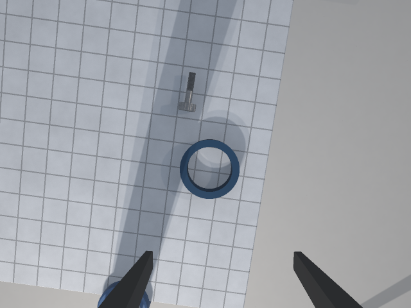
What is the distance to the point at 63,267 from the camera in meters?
0.465

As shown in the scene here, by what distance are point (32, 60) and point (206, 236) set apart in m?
0.429

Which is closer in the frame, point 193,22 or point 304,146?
point 193,22

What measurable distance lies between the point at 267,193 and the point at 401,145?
2.443 ft

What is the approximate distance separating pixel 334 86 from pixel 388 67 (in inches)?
11.22

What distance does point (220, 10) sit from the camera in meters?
0.421

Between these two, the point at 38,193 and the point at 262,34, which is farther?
the point at 38,193

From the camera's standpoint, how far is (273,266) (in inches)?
54.71

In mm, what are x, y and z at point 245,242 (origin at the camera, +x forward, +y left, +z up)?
(458, -72, -160)

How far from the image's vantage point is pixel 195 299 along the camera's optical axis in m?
0.469

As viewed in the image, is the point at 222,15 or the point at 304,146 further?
the point at 304,146

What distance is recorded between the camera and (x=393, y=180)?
4.401 feet

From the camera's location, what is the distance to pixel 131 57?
42.9cm

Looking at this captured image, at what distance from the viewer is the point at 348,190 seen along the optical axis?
134.7 cm

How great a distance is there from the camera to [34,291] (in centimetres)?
141.2

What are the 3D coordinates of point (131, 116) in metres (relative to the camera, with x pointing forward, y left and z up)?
(0.438, 0.129, 0.065)

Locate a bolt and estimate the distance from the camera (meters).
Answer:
(188, 95), 0.414 meters

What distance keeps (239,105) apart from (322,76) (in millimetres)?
1061
